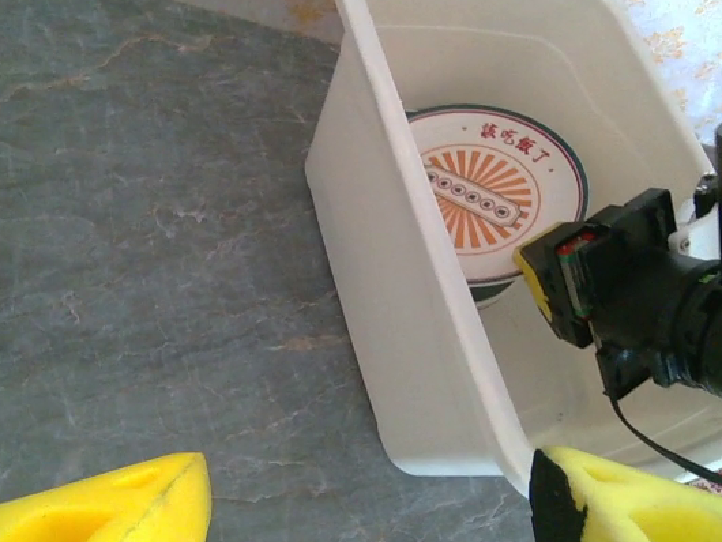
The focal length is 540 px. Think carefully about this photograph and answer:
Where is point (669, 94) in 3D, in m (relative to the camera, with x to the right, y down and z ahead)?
(0.213, -0.122, 0.367)

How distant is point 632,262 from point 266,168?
0.952ft

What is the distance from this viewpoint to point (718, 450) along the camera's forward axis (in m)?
0.256

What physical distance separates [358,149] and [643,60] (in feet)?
0.707

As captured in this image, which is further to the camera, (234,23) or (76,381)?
(234,23)

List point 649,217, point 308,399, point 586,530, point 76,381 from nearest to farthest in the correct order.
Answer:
point 586,530
point 649,217
point 76,381
point 308,399

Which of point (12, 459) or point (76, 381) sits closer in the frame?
point (12, 459)

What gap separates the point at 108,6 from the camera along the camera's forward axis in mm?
457

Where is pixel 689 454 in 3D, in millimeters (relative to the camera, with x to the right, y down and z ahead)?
(158, 88, 254)

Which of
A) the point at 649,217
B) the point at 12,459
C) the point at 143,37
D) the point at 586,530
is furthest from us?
the point at 143,37

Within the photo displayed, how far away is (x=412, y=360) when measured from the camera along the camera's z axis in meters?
0.314

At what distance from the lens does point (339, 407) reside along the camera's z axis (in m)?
0.386

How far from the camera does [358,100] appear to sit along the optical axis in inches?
12.76

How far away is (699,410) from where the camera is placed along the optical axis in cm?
32.6

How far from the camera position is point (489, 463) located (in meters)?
0.264

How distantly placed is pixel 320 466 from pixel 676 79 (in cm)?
55.9

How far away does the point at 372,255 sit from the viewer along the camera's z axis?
342mm

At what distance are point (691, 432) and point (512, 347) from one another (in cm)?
17.2

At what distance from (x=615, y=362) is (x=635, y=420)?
0.106m

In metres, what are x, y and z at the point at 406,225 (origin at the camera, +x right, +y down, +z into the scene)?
(0.025, -0.025, 0.290)

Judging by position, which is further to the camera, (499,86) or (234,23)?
(234,23)

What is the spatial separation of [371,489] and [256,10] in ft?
1.403

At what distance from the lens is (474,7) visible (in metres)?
0.380
